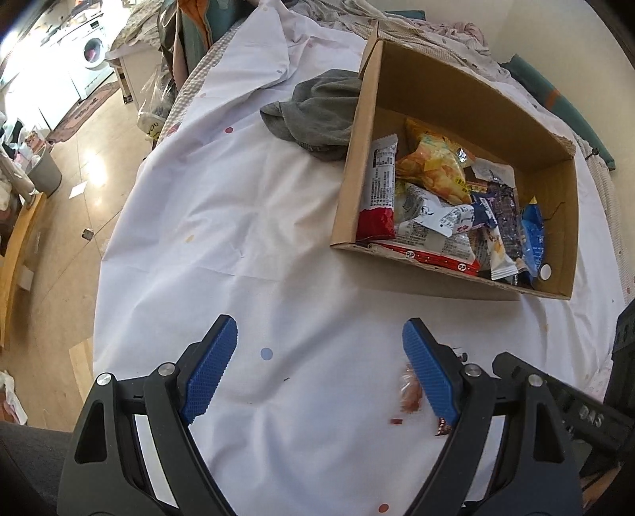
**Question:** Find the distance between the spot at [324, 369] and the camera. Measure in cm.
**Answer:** 18.5 centimetres

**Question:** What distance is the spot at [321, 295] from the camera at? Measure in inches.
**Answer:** 8.2 inches

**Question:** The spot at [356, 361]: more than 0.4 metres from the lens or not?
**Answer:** no

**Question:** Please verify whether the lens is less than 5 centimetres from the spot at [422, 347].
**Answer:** no

